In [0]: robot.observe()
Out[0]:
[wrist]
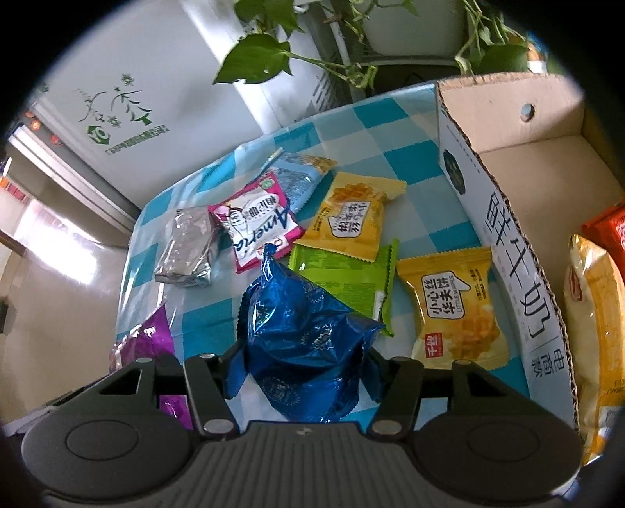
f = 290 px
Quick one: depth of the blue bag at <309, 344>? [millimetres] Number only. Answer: 117
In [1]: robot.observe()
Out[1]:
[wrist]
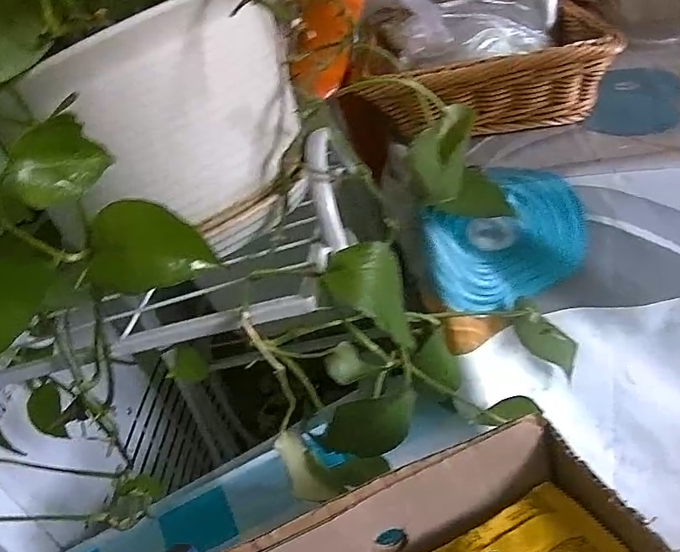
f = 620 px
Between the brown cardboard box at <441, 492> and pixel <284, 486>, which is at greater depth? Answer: pixel <284, 486>
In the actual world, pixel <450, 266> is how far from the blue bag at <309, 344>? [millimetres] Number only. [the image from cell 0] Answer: 118
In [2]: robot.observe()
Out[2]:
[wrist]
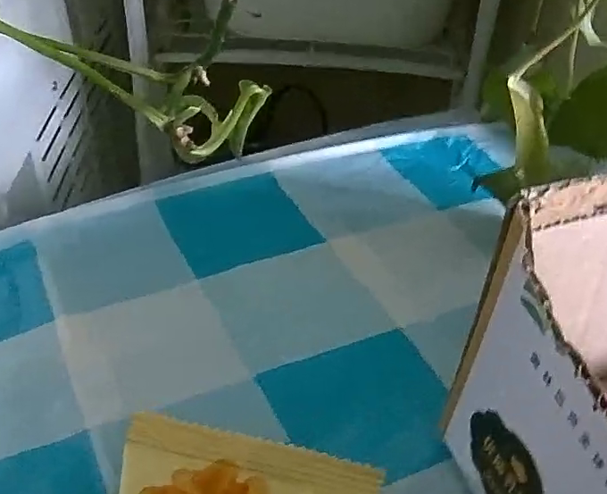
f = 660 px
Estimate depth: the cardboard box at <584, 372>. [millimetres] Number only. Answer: 122
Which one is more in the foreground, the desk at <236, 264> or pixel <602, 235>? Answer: pixel <602, 235>
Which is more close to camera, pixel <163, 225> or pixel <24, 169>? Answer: pixel <163, 225>
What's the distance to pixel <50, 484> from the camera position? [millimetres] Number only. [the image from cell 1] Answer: 460
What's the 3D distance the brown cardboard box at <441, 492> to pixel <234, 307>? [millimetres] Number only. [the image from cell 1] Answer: 138
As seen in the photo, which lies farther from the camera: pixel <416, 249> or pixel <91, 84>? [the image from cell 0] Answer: pixel <91, 84>
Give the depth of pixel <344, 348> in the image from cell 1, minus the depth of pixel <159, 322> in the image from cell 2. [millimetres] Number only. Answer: 128
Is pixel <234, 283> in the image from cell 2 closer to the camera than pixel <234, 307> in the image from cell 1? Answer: Yes.
